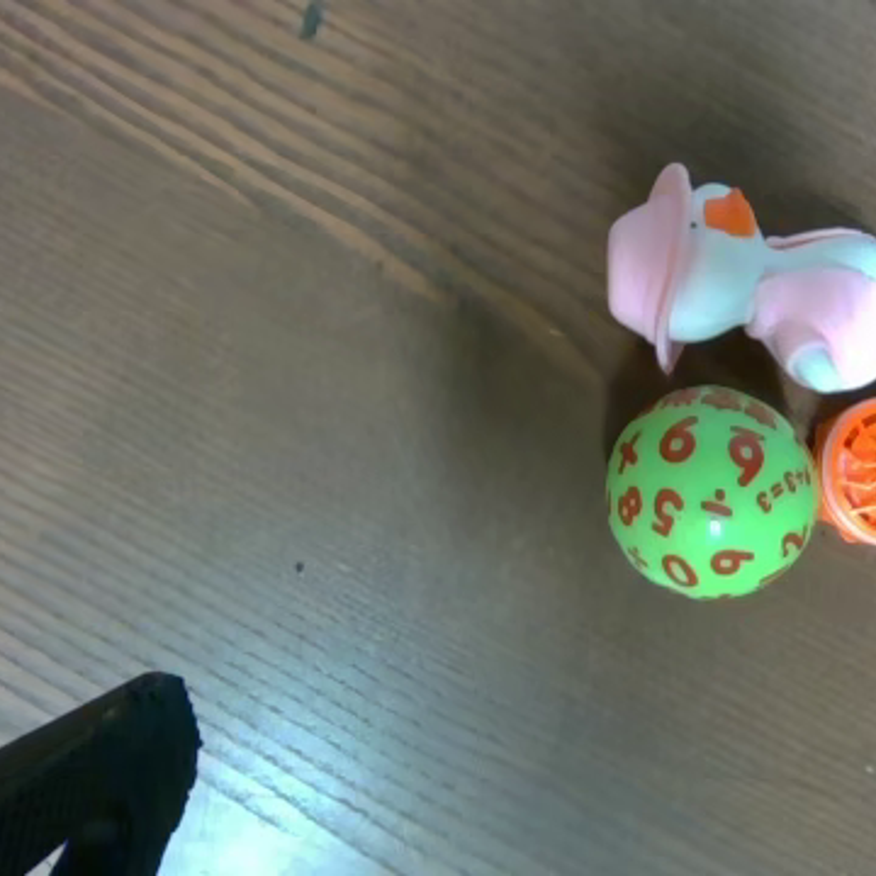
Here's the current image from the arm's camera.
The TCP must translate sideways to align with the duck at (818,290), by 8.4cm to the right.
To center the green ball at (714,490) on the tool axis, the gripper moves 4.5cm to the right and 3.8cm down.
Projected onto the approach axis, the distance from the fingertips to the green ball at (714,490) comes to 12.1cm.
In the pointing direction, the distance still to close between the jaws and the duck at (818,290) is 17.4cm.
